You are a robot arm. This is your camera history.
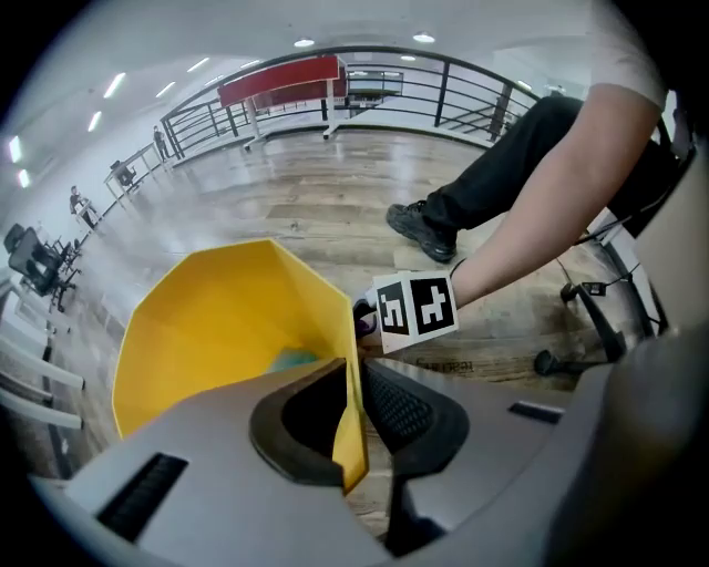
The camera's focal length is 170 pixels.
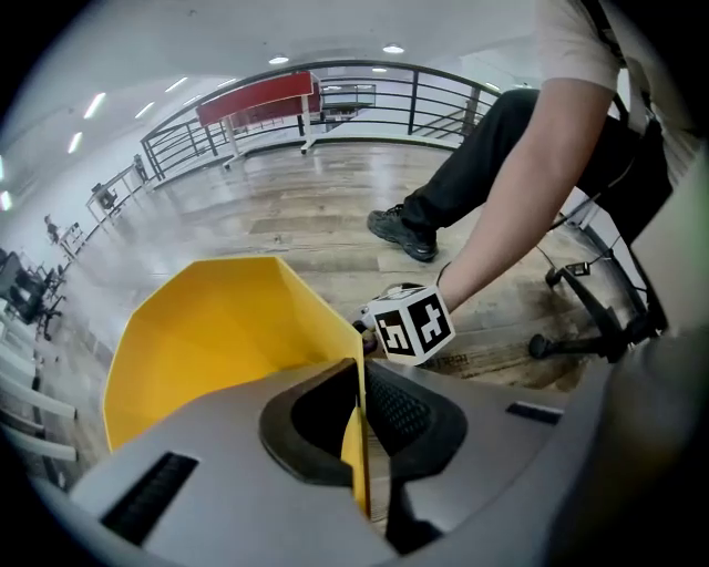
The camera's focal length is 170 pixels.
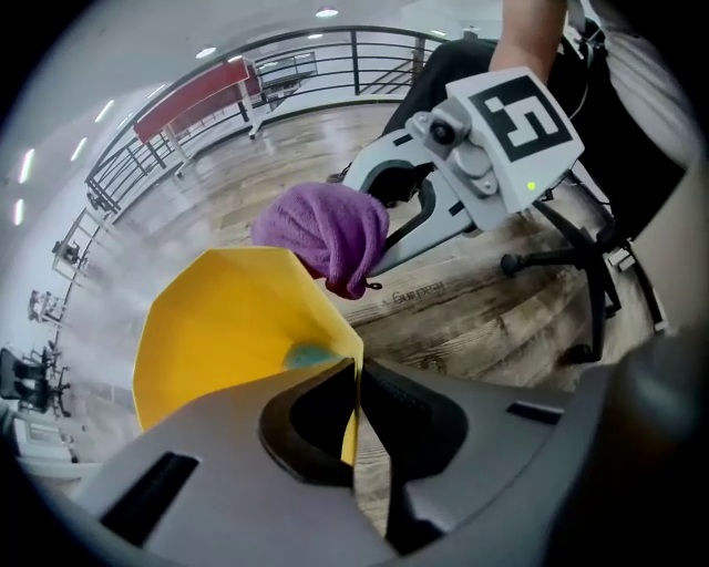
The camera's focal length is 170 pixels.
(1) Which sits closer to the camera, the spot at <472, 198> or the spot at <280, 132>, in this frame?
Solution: The spot at <472, 198>
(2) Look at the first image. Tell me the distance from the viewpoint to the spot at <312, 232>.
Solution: 0.570 m
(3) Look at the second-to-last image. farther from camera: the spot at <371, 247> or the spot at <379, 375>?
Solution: The spot at <371, 247>
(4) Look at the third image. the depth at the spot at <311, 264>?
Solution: 0.116 m
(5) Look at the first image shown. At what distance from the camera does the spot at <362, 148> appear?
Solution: 1.101 m
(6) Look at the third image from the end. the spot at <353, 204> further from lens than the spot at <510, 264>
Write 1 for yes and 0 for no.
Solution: 1
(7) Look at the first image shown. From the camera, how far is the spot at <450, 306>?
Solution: 0.161 m
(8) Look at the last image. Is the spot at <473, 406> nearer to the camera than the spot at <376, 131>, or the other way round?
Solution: The spot at <473, 406>
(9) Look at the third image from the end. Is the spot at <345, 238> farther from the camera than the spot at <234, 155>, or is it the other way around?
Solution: The spot at <234, 155>
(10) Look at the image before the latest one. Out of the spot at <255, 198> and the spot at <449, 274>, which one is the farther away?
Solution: The spot at <255, 198>
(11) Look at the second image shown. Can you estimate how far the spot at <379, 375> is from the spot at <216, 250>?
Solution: 0.767 m
